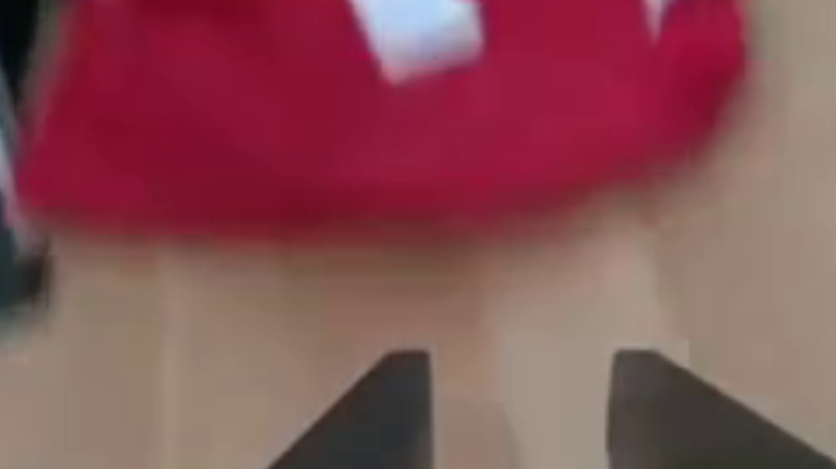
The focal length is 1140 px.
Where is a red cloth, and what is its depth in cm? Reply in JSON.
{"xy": [222, 120], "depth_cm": 30.6}
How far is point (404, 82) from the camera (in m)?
0.352
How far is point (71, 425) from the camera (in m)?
0.319
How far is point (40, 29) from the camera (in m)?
0.457
